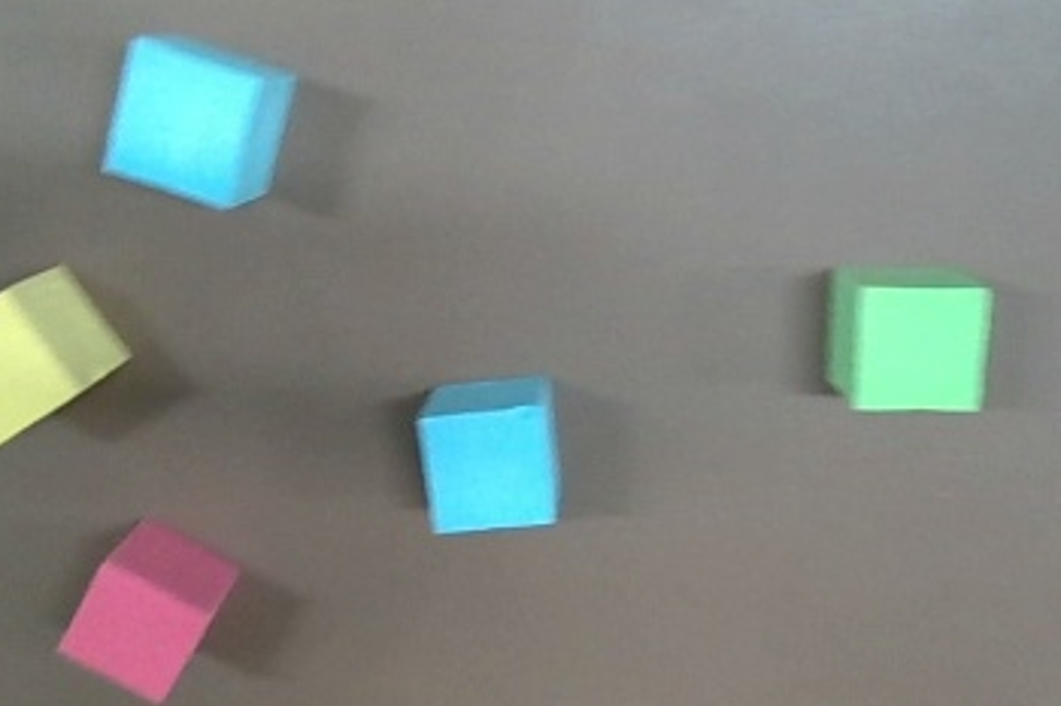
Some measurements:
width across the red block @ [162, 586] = 6.0 cm
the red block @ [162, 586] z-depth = 58.8 cm
